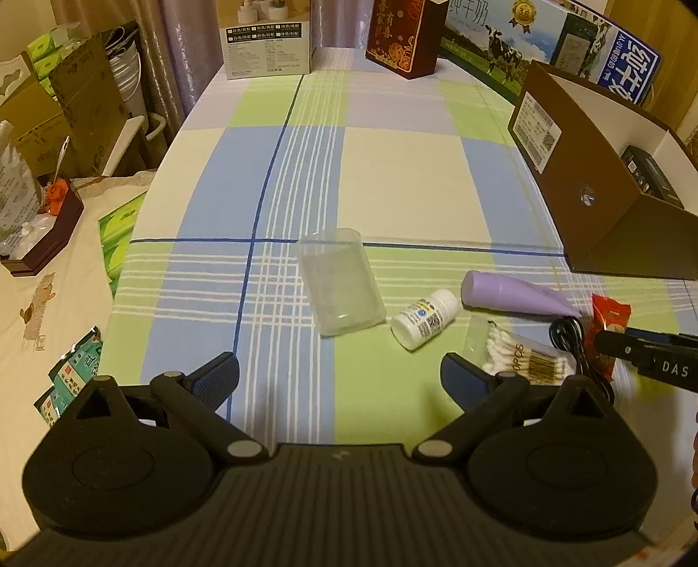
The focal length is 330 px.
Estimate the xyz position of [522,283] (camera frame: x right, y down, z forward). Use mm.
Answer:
(148, 5, 237)

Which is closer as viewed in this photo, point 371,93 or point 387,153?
point 387,153

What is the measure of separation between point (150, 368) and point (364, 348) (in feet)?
0.542

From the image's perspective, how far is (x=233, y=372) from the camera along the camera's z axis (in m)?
0.127

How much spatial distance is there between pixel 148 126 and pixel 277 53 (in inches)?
47.91

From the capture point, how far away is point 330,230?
0.284 m

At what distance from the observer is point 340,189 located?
309 millimetres

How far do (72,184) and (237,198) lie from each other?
2.561 ft

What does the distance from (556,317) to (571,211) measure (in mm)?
115

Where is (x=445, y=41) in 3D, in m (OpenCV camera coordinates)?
(0.202, -0.456, 0.483)

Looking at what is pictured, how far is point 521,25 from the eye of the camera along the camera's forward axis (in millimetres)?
326

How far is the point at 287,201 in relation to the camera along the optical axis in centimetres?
29.9

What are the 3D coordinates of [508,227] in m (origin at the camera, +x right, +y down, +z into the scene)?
(0.169, -0.051, 0.297)

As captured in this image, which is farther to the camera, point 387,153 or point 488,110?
point 488,110

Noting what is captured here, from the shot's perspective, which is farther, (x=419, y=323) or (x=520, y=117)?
(x=520, y=117)

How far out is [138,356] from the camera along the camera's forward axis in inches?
8.47

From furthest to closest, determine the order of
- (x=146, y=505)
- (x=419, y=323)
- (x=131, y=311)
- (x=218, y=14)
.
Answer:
(x=218, y=14) > (x=131, y=311) > (x=419, y=323) > (x=146, y=505)

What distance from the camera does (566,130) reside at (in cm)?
25.7

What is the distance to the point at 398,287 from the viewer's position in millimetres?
258

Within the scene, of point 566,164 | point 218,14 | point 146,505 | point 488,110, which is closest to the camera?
point 146,505

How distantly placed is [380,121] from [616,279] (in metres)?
0.346

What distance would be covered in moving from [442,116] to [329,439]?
407 millimetres

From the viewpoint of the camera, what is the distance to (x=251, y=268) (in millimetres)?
261
